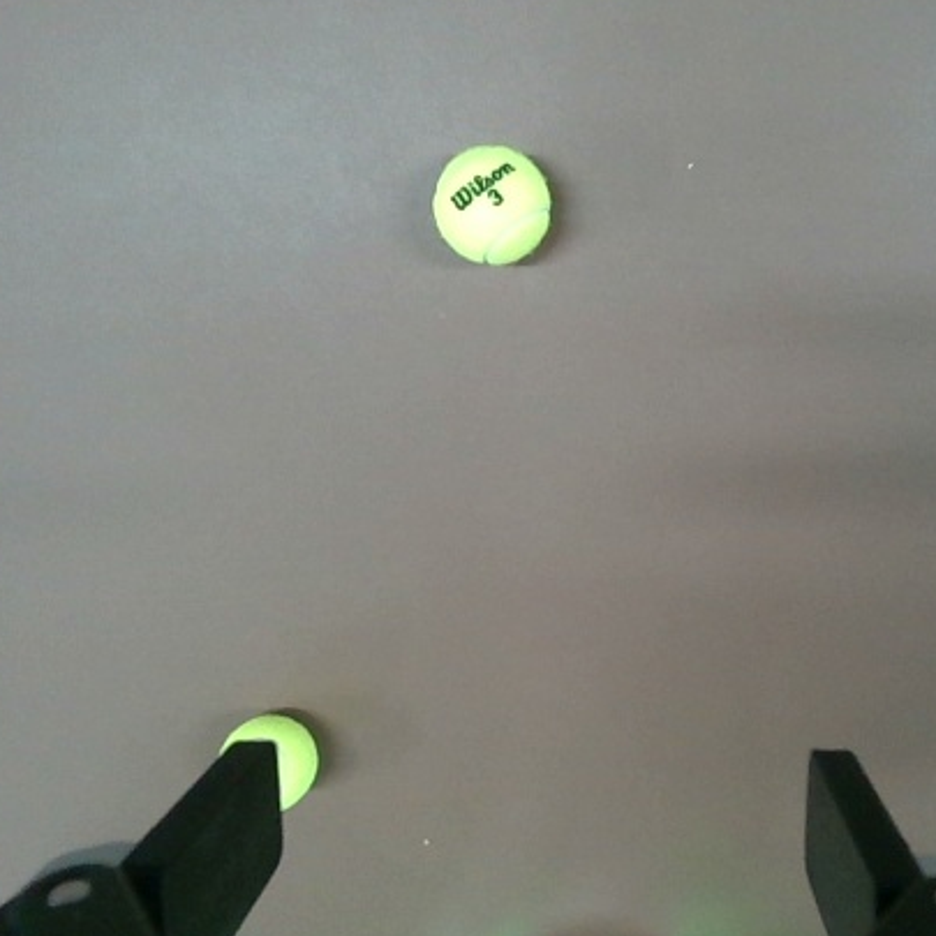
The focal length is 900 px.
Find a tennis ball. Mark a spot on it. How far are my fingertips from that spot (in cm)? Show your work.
Where the fingertips would meet: at (545, 799), depth ≈ 16.4 cm
Tennis ball: at (493, 206), depth ≈ 50.6 cm
Ahead = object depth - fingertip depth = 50.6 - 16.4 = 34.2 cm
Right of the fingertips ≈ -5.1 cm
Down from the fingertips ≈ -20.6 cm
Distance = √(ahead² + right² + down²) = √(34.2² + (-5.1)² + (-20.6)²) = 40.2 cm
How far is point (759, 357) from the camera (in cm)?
58.6
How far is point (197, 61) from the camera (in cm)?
54.5
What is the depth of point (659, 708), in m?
0.65
